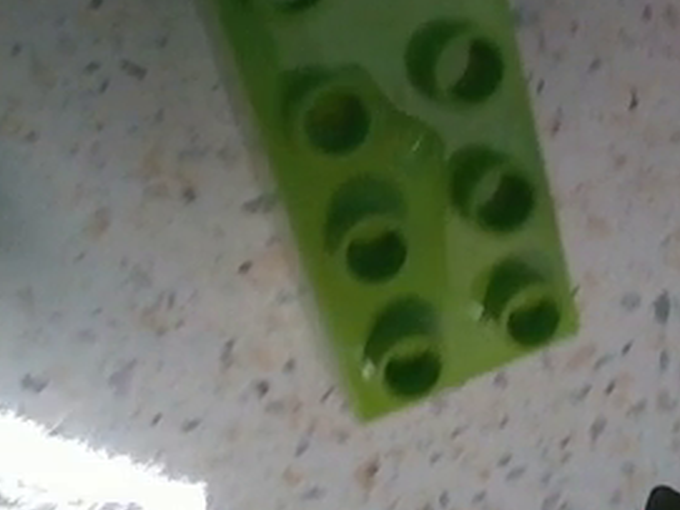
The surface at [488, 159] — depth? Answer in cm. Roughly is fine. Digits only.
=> 11
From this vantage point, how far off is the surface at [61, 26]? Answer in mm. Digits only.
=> 114
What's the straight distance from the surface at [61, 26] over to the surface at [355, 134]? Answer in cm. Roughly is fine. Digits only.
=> 4
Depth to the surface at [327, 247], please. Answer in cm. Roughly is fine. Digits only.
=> 11
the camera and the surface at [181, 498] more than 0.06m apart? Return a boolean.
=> True
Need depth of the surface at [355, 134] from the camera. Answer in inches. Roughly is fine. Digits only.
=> 4
